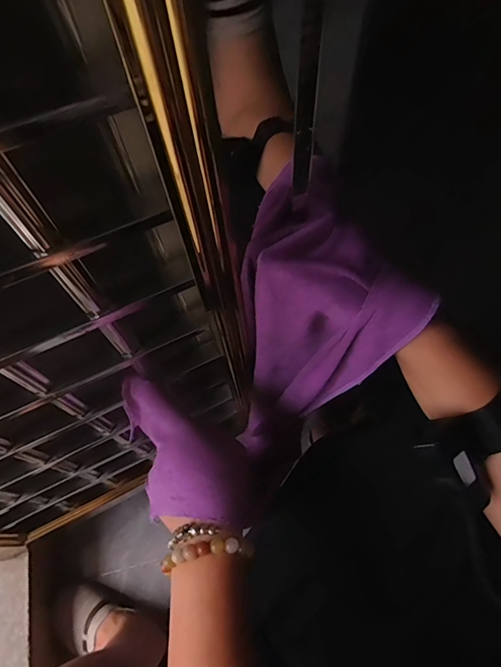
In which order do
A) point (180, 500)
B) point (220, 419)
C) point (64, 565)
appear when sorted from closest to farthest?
point (180, 500) → point (220, 419) → point (64, 565)

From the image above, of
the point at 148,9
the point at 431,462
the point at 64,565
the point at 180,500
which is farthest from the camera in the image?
the point at 64,565

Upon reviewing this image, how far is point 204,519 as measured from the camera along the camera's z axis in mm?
292

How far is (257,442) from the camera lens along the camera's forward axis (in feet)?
1.823

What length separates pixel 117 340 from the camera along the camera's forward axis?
0.305 meters

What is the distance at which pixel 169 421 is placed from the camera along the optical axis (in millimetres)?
338

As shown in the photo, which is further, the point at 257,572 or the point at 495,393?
the point at 257,572

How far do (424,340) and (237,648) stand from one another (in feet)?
0.801

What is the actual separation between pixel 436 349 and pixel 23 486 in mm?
437

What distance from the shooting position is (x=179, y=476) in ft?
1.044

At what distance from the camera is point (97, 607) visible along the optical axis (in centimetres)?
62.2

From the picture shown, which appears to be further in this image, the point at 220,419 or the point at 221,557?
the point at 220,419

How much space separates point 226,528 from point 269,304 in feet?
0.546

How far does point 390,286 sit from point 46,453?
35.4cm

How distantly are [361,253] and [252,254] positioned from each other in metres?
0.075

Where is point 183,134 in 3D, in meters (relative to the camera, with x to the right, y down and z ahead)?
(-0.028, -0.085, 0.182)

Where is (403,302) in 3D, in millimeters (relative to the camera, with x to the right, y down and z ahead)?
(106, -21, 277)

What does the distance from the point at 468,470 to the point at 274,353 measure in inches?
6.87

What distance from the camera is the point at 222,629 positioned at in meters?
0.257

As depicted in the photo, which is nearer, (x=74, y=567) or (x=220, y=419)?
(x=220, y=419)

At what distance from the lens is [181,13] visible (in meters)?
0.145

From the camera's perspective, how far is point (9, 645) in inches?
22.46

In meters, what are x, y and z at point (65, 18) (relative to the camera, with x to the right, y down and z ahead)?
(-0.067, -0.114, 0.159)
